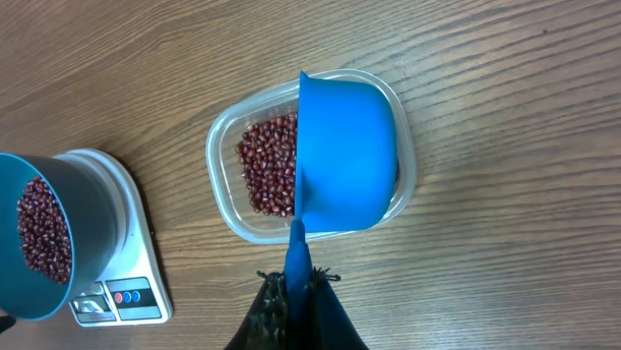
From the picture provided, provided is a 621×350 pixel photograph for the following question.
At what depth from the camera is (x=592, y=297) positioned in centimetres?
26.4

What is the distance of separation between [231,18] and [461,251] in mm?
311

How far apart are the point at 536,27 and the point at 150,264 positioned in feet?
1.426

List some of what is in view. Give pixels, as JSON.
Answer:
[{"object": "clear tub", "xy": [223, 141]}, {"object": "blue scoop", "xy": [345, 153]}]

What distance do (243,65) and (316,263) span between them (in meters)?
0.212

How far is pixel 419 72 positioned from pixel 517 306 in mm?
216

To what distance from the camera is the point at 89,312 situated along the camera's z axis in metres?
0.418

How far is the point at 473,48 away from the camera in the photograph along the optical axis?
267mm

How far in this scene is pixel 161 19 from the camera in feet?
1.155

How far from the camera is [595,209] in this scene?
25.6cm

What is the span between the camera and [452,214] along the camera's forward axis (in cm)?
28.8

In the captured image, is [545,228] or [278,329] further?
[545,228]

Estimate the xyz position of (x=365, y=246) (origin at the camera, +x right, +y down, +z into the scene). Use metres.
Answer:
(0.052, 0.068, 0.315)

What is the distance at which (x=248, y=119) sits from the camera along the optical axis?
10.80 inches

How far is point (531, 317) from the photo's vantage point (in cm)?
27.9

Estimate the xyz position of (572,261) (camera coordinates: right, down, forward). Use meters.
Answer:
(0.210, 0.070, 0.265)

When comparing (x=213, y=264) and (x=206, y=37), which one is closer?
(x=206, y=37)

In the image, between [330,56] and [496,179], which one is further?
[330,56]
